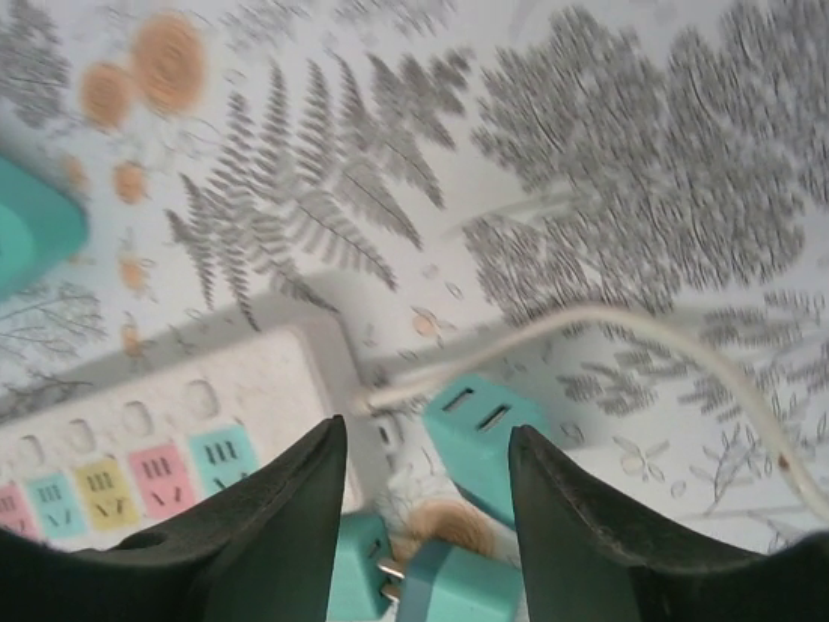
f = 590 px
Toward the teal socket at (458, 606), does the teal plug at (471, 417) need to move up or down in the image?
=> down
Is the white power strip located at a straight-line distance greater than 40 centimeters from the gripper's fingertips?
=> no
would moving the gripper left put more distance between it and the teal plug?
=> yes
From the viewpoint of the camera, is the teal socket to the right or left of the white power strip?
=> right
Does the white power strip lie farther from the camera than the teal plug, or closer to it?
=> farther
